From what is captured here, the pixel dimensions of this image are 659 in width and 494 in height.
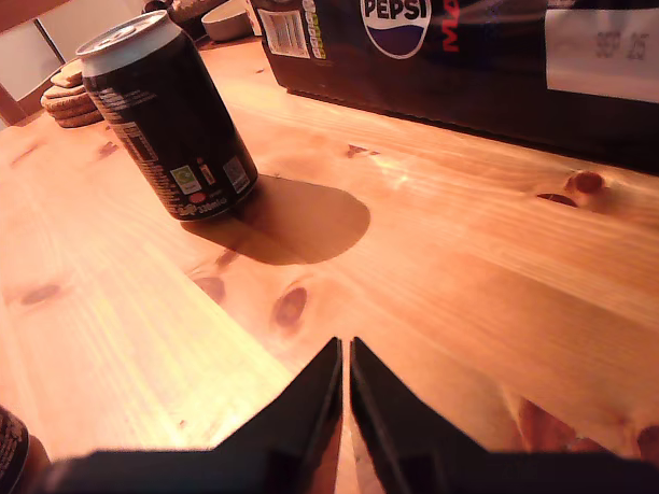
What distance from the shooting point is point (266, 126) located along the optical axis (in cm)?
40.9

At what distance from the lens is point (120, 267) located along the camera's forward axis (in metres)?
0.309

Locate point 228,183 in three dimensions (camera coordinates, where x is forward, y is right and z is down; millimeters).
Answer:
(302, -62, -39)

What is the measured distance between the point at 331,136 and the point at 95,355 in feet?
0.685

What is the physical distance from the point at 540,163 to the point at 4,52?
1885mm

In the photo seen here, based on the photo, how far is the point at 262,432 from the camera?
0.274 ft

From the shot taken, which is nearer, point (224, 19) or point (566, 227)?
point (566, 227)

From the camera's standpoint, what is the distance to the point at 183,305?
25.7 cm

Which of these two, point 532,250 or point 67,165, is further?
point 67,165

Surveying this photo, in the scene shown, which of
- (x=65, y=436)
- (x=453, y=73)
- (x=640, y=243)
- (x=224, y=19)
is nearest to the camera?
(x=640, y=243)

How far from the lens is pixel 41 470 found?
7.95 inches

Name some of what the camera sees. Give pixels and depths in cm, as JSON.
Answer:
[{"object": "loose pepsi can", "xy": [169, 117], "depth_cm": 26.8}]

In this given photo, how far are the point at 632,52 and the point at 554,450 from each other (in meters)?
0.154

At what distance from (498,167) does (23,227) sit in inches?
14.88

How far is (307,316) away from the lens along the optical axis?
0.720 feet

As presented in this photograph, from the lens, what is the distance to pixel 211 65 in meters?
0.613

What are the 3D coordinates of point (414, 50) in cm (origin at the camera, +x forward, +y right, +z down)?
(28.5, 4.9, -11.5)

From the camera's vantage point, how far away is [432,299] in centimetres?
20.3
